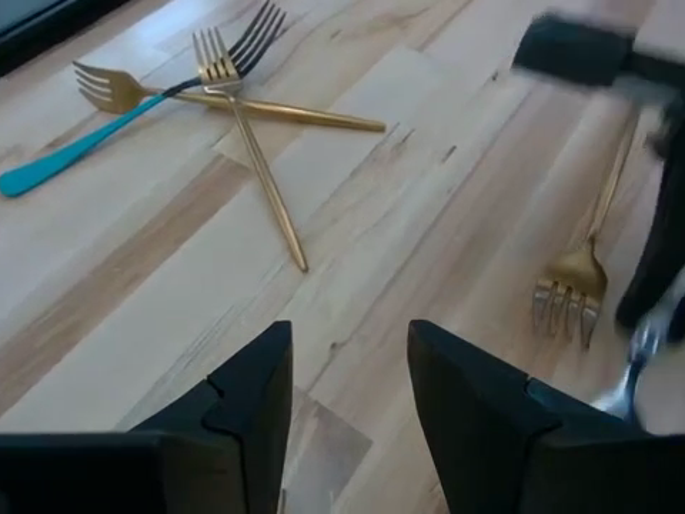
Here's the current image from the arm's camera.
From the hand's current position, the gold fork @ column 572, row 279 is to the right.
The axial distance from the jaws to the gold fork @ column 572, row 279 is 9.7 centimetres.
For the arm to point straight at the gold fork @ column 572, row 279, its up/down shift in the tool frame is 2.3 centimetres down.
